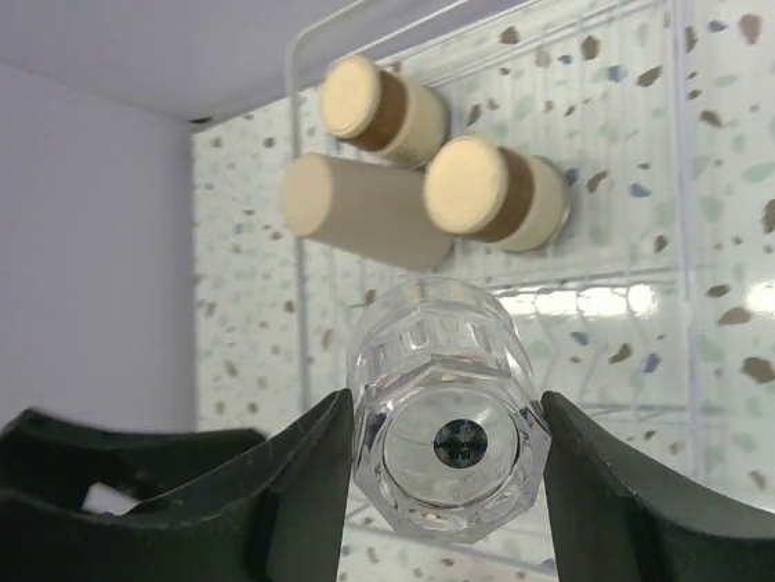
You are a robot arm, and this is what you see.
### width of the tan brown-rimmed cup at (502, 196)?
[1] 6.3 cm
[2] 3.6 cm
[1]

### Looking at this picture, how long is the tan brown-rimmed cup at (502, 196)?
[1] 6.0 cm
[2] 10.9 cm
[2]

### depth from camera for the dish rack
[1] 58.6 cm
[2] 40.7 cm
[2]

